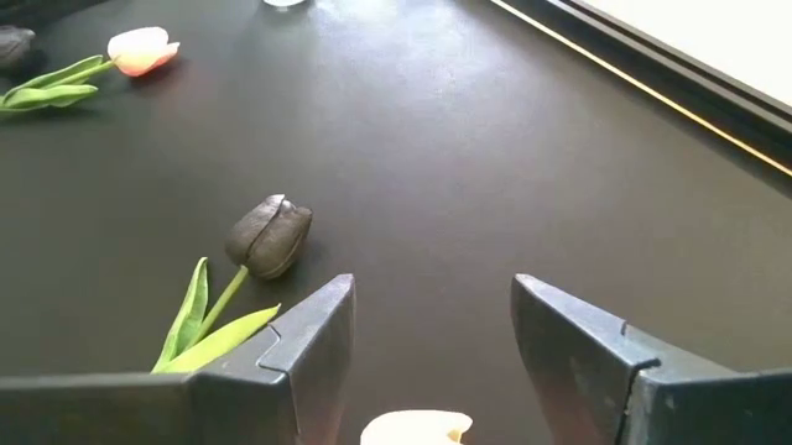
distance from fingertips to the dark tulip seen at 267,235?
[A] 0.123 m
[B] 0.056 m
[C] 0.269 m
[A]
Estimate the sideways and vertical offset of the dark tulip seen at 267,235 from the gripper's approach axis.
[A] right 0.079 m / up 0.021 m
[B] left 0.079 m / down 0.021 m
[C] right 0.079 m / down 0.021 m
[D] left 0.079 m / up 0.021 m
[B]
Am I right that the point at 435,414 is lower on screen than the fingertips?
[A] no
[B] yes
[B]
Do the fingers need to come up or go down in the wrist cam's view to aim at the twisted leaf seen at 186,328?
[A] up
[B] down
[B]
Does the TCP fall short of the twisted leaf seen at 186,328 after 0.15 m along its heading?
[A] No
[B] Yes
[A]
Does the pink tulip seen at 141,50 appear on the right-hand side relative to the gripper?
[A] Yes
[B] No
[B]
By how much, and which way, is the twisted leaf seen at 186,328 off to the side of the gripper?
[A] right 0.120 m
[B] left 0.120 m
[B]
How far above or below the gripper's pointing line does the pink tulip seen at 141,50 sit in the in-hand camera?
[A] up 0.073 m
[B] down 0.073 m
[A]
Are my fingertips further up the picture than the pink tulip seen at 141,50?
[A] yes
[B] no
[B]
